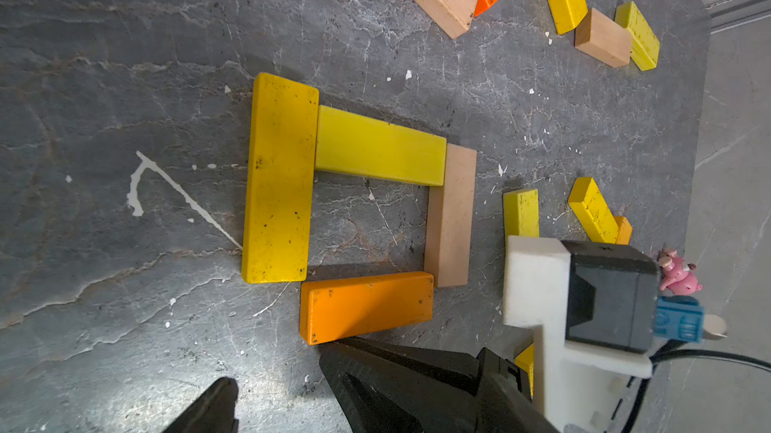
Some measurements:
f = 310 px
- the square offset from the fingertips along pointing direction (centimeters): 7.2
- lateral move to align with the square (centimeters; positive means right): 0.5
